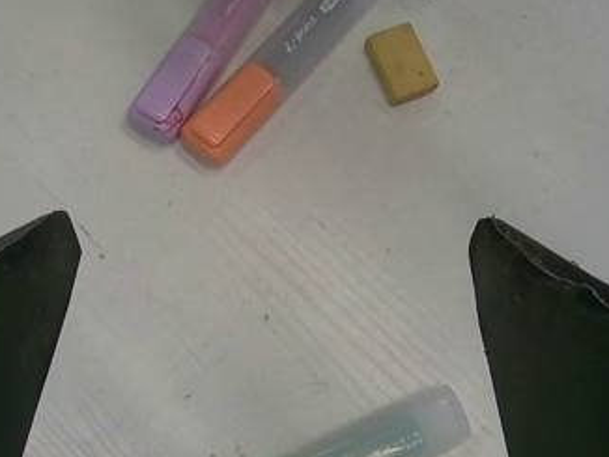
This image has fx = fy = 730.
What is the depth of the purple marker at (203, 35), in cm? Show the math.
Physical span ≈ 2.3 cm
Edge pixels: (188, 25), (231, 55)
Apparent span = √((231 - 188)² + (55 - 25)²) = 52 px
Distance from the camera = focal length · physical span / apparent span = 730 · 2.3 / 52 = 32.3 cm
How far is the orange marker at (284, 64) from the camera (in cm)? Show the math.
Physical span ≈ 2.5 cm
Edge pixels: (262, 43), (303, 82)
Apparent span = √((303 - 262)² + (82 - 43)²) = 57 px
Distance from the camera = focal length · physical span / apparent span = 730 · 2.5 / 57 = 32.0 cm
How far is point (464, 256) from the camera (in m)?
0.31
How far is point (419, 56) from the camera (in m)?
0.33
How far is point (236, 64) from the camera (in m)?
0.33
